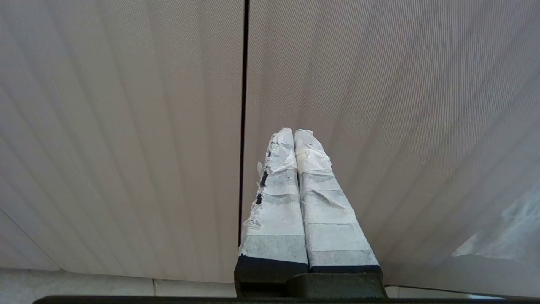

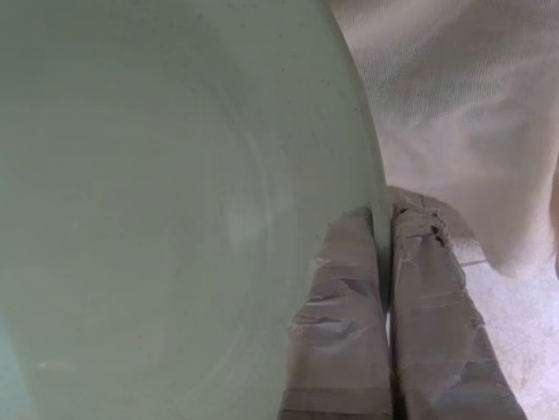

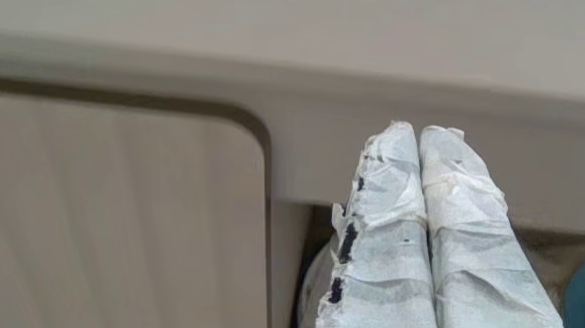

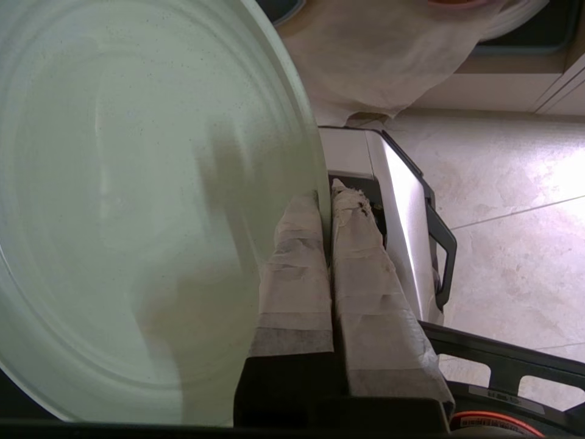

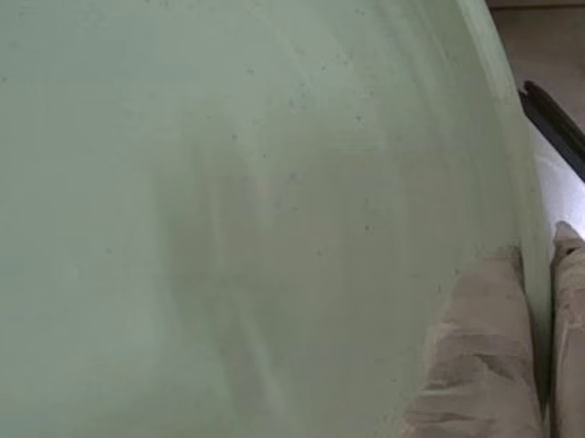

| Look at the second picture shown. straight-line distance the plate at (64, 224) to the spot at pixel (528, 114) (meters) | 0.17 |
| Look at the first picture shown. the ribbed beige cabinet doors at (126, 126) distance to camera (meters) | 0.32 |
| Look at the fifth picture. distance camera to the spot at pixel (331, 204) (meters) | 0.18 |
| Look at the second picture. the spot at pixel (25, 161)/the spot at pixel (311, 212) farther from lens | spot at pixel (25, 161) |
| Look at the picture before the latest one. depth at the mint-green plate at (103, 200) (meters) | 0.19 |
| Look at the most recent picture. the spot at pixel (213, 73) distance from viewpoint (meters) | 0.19 |
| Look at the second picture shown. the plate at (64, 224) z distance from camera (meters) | 0.20 |
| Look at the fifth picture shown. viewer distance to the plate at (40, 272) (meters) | 0.21 |
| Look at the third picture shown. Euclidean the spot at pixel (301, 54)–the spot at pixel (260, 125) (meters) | 0.04 |
